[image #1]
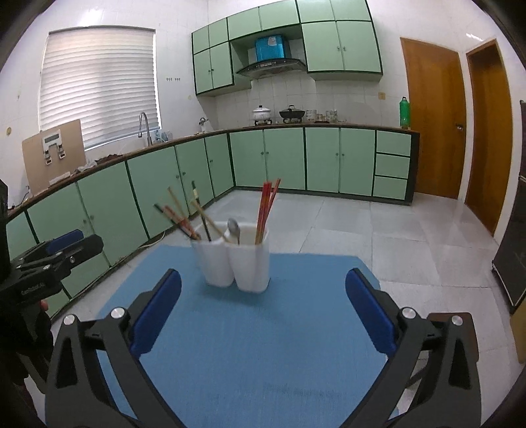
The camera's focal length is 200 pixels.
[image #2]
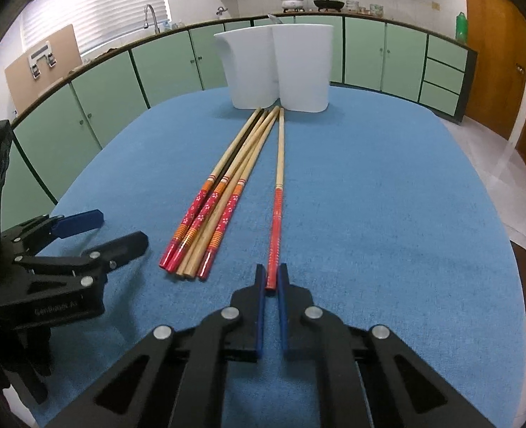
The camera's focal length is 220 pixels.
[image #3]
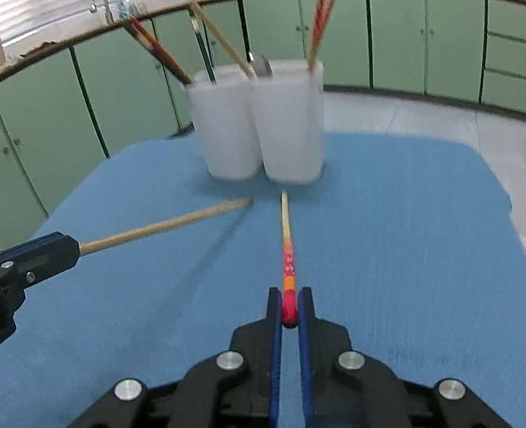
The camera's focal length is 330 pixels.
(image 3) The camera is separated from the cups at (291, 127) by 0.32 m.
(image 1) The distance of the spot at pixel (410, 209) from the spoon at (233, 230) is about 2.00 m.
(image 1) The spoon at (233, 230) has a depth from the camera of 0.38 m.
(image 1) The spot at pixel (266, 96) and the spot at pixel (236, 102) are 0.48 m apart.
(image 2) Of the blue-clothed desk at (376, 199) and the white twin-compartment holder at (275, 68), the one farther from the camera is the white twin-compartment holder.
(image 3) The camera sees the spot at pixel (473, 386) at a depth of 0.15 m.
